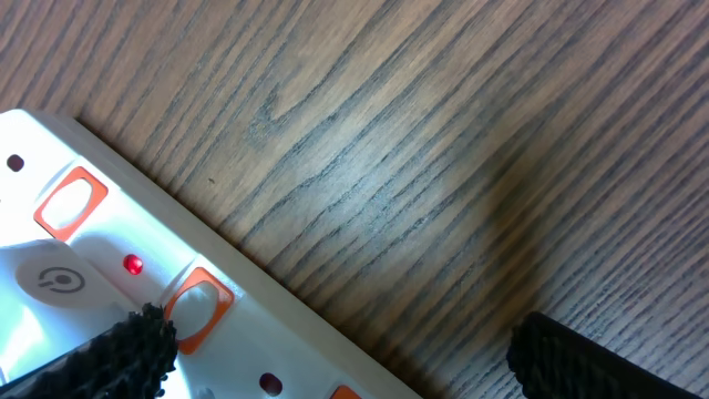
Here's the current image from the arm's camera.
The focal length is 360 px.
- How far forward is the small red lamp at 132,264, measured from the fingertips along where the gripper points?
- roughly 1.7 cm
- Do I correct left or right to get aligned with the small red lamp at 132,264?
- left
